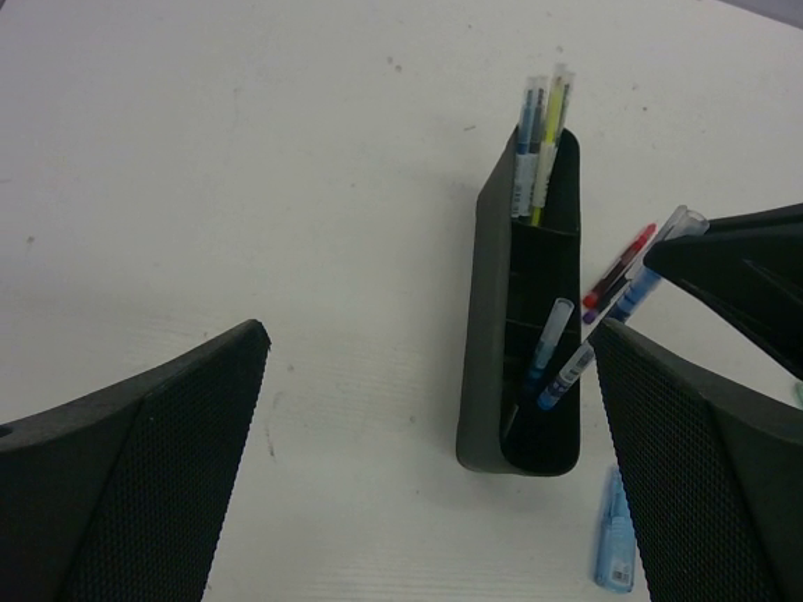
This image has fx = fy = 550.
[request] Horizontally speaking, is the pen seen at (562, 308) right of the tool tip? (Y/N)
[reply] Y.
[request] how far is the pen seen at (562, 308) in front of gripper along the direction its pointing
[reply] The forward offset of the pen seen at (562, 308) from the gripper's fingertips along the gripper's axis is 11.4 centimetres.
